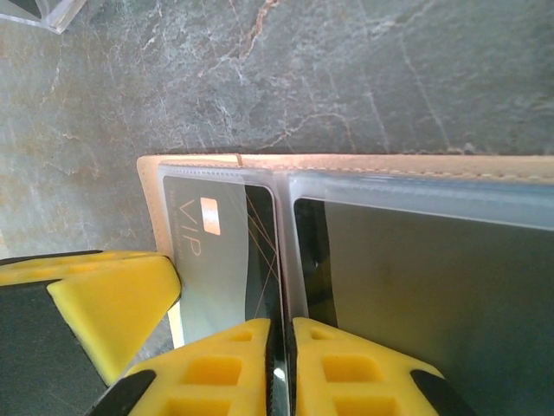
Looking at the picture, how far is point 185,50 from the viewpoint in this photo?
9.9 centimetres

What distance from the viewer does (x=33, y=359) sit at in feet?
0.31

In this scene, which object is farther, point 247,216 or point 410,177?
point 247,216

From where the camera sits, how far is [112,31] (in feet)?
0.40

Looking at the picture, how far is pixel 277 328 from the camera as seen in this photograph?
9.3 cm

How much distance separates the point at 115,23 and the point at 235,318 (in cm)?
11.1

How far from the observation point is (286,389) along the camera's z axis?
96mm

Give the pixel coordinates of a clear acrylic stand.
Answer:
(43, 13)

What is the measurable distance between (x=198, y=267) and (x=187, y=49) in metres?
0.07

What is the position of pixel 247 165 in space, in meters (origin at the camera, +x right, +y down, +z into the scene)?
(-0.009, -0.011, 0.093)

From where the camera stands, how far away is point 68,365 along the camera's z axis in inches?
3.78

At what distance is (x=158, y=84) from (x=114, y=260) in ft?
0.21

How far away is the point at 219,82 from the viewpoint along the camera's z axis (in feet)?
0.30

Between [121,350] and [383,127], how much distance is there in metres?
0.10

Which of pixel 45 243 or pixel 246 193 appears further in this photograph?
pixel 45 243

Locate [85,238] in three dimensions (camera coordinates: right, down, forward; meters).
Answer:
(-0.126, 0.022, 0.217)

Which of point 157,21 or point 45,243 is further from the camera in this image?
point 45,243

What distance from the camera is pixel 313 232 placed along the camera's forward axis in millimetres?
77
